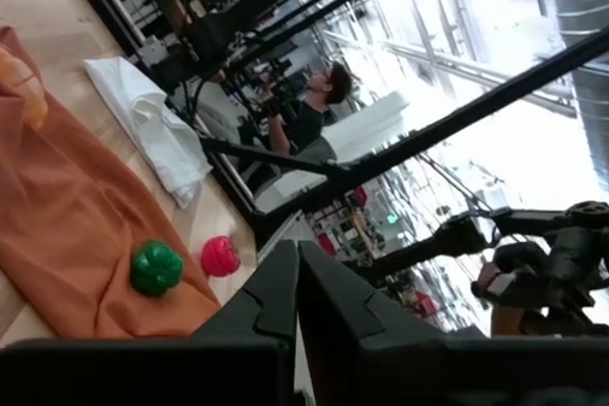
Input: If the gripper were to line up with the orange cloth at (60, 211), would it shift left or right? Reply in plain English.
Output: That's left.
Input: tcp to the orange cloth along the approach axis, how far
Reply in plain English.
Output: 0.190 m.
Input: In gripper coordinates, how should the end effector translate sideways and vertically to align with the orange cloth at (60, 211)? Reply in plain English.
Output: It's 0.176 m to the left and 0.065 m down.
